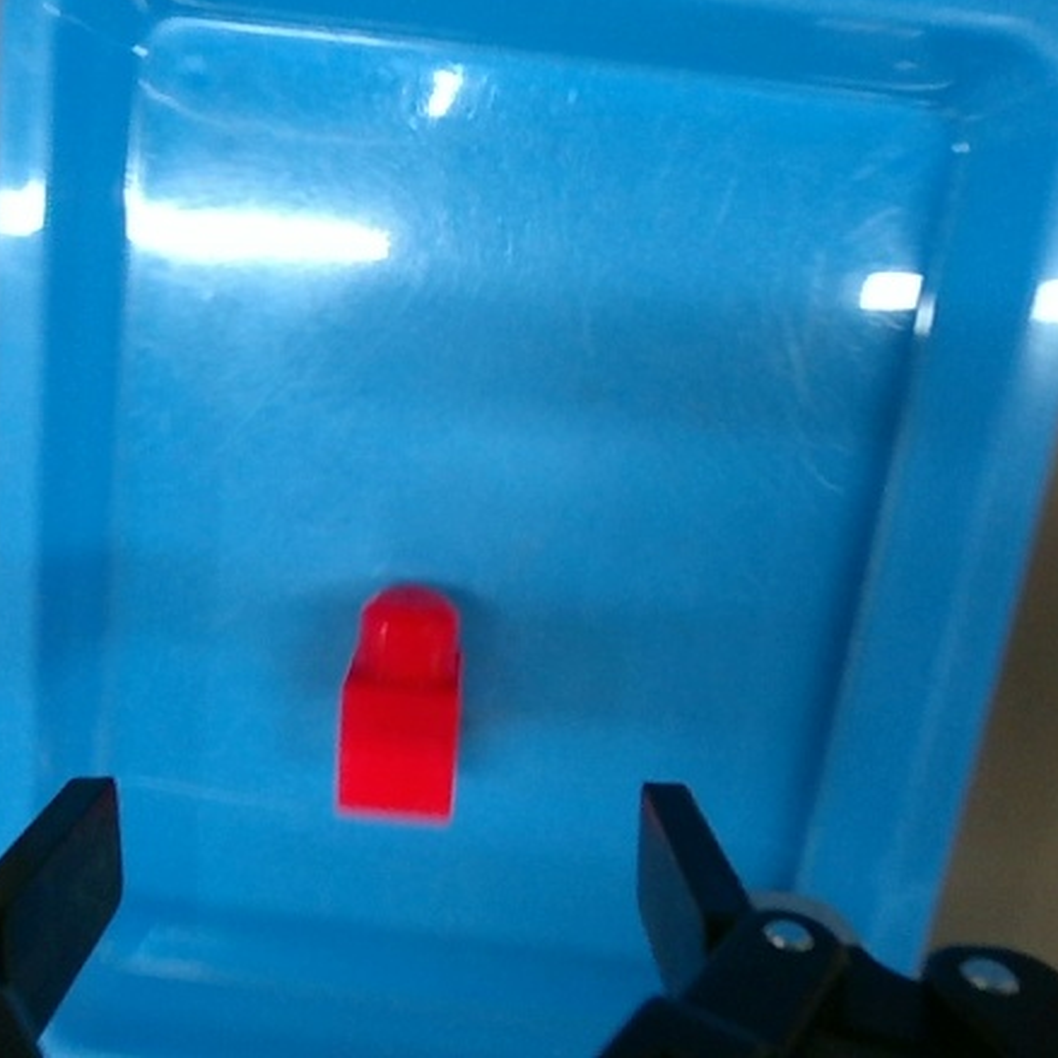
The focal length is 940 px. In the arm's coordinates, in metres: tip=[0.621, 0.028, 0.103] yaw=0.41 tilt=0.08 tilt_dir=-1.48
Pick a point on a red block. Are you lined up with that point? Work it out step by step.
Red block: pixel (403, 702)
Spot straight below the gripper: (404, 681)
Offset right in the picture ≈ -0.001 m
Offset up in the picture ≈ -0.004 m
Picture right, in the arm's axes = (cos(yaw), sin(yaw)) = (cos(0.41), sin(0.41)) = (0.917, 0.399)
Picture up, in the arm's axes = (-sin(yaw), cos(yaw)) = (-0.399, 0.917)
Move = offset right × picture right + offset up × picture up = -0.001 × (0.917, 0.399) + (-0.004) × (-0.399, 0.917) = (0.001, -0.004) m
Target = tip + move = (0.621, 0.028) + (0.001, -0.004) = (0.622, 0.024) m
Distance to move = √(0.001² + (-0.004)²) = 0.004 m
Lined up (within 0.02 m)? 0.004 < 0.02, so yes
